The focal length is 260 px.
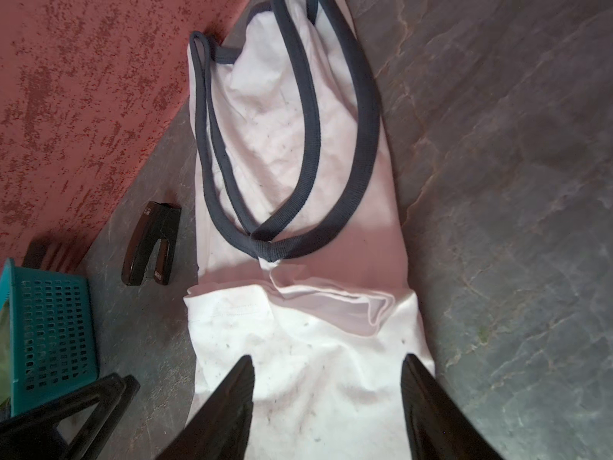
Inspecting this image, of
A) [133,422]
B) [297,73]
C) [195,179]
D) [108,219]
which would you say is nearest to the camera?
[297,73]

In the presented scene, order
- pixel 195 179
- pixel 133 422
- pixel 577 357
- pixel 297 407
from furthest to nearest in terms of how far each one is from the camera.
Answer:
pixel 133 422, pixel 195 179, pixel 297 407, pixel 577 357

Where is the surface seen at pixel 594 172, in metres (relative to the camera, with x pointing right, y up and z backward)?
(0.145, 0.027, -0.119)

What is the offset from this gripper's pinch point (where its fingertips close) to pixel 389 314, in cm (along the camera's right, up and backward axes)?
(4.5, 0.1, -5.8)

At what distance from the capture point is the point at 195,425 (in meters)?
0.067

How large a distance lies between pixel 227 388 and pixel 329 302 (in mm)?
97

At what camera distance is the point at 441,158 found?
0.533 ft

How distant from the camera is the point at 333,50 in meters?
0.216

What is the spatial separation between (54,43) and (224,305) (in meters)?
0.311

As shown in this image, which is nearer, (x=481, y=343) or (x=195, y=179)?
(x=481, y=343)

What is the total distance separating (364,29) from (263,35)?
0.106 m

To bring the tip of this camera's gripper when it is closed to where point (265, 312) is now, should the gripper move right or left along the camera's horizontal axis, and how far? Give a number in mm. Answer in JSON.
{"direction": "left", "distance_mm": 37}

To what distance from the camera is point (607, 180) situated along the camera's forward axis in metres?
0.116

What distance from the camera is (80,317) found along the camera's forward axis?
1.684ft

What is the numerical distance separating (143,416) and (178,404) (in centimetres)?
10.1

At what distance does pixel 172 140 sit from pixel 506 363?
424 mm

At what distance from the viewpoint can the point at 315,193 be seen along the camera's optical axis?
22.2 cm

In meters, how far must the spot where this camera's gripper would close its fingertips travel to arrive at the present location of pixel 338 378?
0.101

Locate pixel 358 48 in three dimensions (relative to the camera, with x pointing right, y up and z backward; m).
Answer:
(0.042, 0.133, -0.196)

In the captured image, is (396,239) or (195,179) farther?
(195,179)

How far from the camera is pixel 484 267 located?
147mm

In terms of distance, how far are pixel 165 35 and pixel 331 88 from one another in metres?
0.238

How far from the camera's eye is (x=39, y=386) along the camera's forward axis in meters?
0.423

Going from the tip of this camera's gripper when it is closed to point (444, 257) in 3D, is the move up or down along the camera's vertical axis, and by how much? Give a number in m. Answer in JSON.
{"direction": "up", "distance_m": 0.032}

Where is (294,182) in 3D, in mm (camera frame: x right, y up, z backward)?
(-10, 41, -241)

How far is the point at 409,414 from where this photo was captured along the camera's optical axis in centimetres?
8.5

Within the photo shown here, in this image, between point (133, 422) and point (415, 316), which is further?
point (133, 422)
